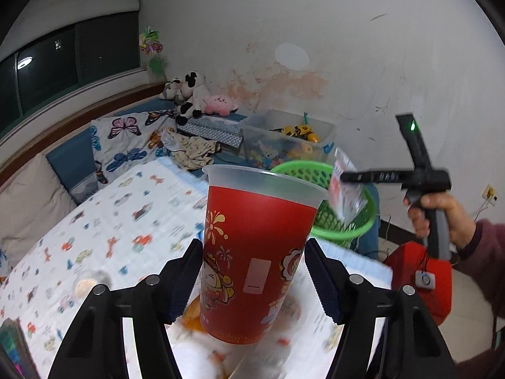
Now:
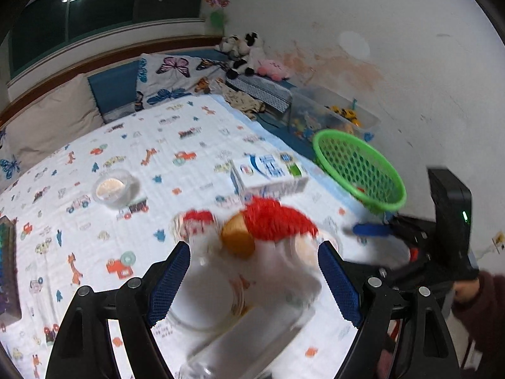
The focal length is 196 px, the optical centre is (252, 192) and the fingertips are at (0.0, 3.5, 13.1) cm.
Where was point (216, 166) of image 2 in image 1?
[172, 245]
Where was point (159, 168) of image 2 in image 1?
[123, 258]
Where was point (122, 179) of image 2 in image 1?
[94, 276]
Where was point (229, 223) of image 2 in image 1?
[189, 309]
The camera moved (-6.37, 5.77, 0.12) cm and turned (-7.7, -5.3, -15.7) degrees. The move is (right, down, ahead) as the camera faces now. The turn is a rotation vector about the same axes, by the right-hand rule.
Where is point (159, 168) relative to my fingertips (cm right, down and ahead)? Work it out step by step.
Match in image 1: (123, 258)
Lens distortion: too large to triangulate
Depth by eye ≈ 31.2 cm
Right of the camera ≈ -16.2 cm
Down from the camera ≈ -4.1 cm
Offset = (right, down, depth) - fingertips = (-16.2, -4.1, 31.2) - (0.0, 3.5, 13.1) = (-16.2, -7.6, 18.1) cm
Between the fingers? no
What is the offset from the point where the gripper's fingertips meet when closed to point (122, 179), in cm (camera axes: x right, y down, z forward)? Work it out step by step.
Match in image 1: (94, 276)
Lens distortion: too large to triangulate
Depth by eye ≈ 25.9 cm
Right of the camera ≈ -20.6 cm
Down from the camera ≈ -1.9 cm
Offset = (right, down, depth) - fingertips = (-20.6, -1.9, 25.9) - (0.0, 3.5, 13.1) = (-20.6, -5.4, 12.8) cm
Between the fingers? no
